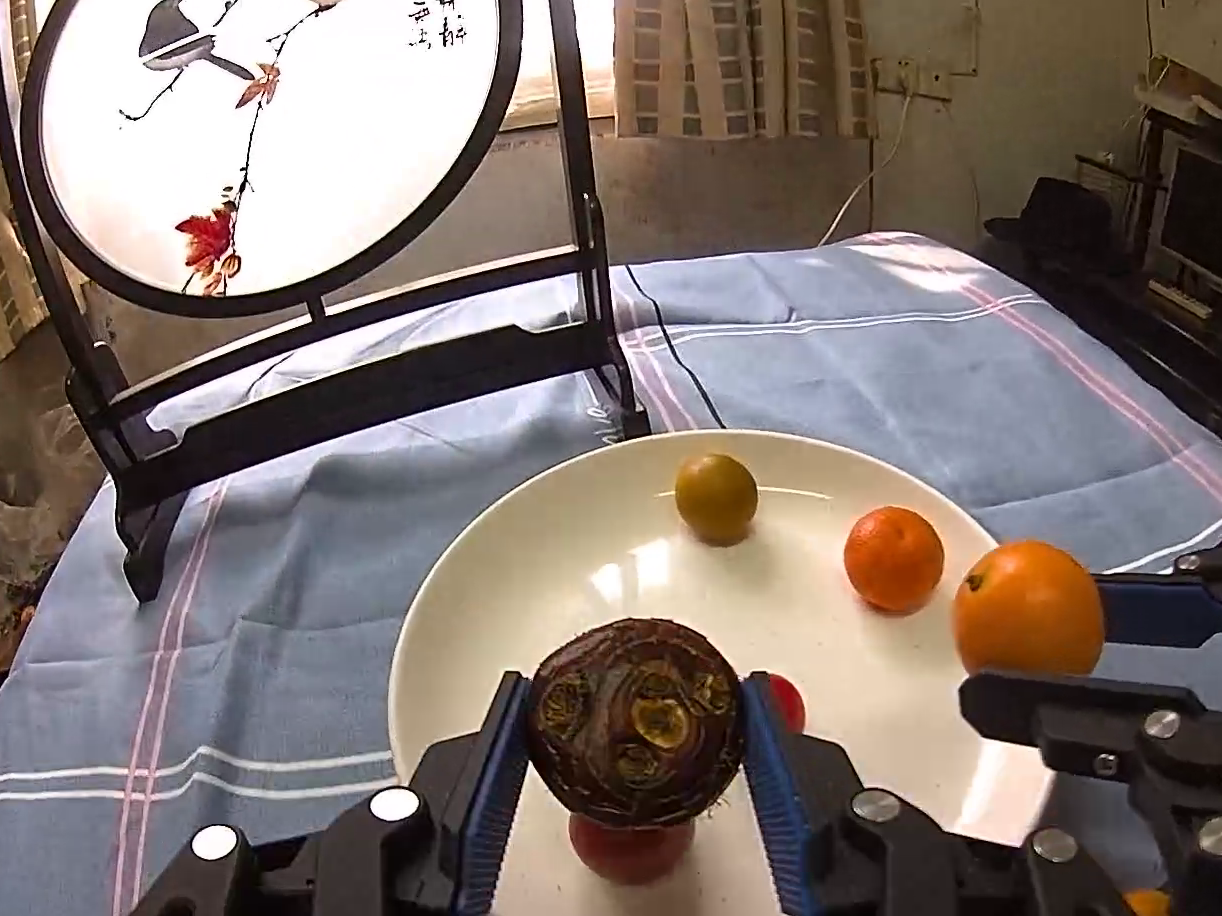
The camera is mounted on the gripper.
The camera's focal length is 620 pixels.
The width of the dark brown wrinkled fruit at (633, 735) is 38 millimetres.
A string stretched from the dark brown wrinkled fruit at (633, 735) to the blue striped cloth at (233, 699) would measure 230 millimetres.
